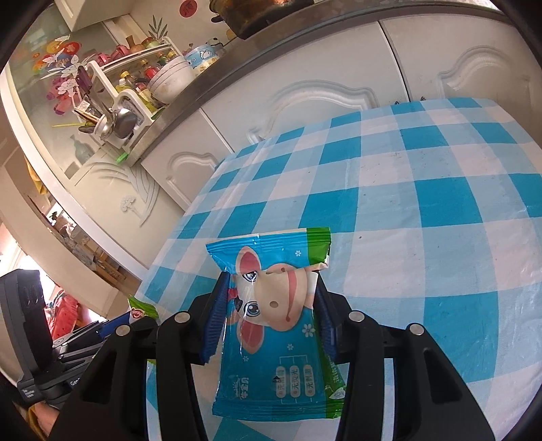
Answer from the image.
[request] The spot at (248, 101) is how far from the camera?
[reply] 37 cm
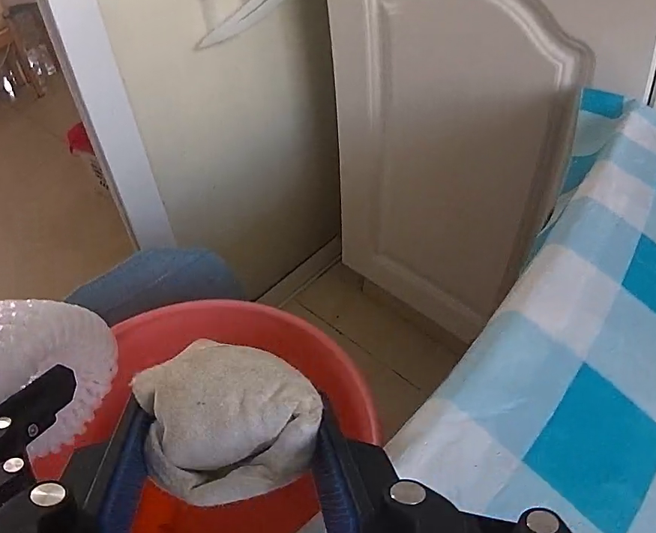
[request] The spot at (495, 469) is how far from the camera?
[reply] 15 cm
